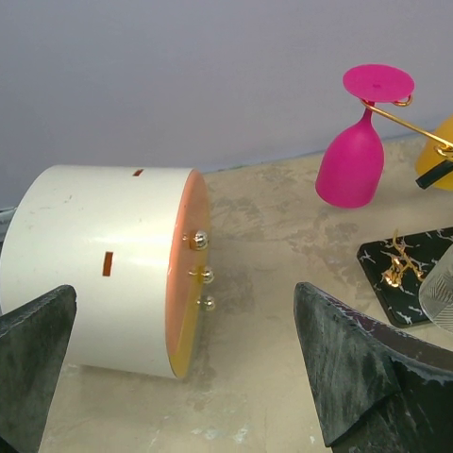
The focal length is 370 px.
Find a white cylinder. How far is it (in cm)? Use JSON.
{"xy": [108, 231], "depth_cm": 33.7}
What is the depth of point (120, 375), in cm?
50.4
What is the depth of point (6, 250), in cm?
34.2
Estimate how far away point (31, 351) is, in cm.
10.9
